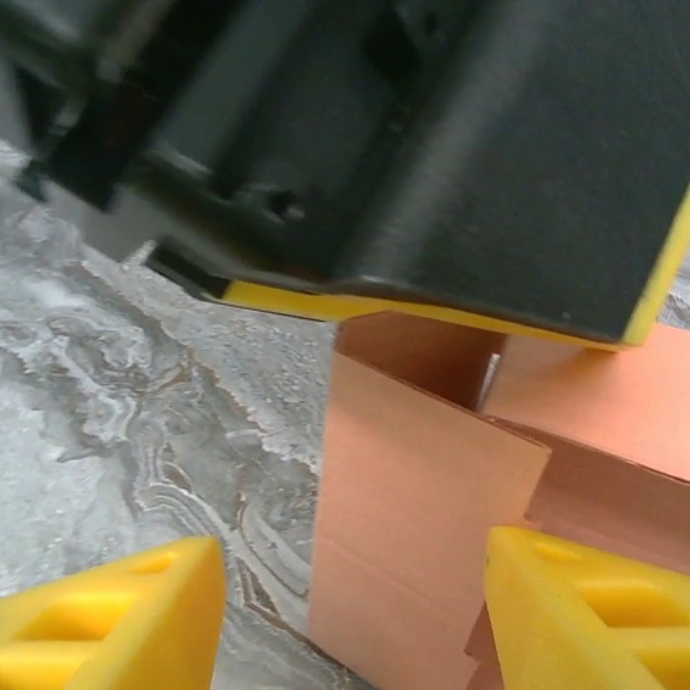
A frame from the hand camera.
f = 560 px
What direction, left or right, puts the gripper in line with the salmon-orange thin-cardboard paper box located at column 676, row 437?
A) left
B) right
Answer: B)
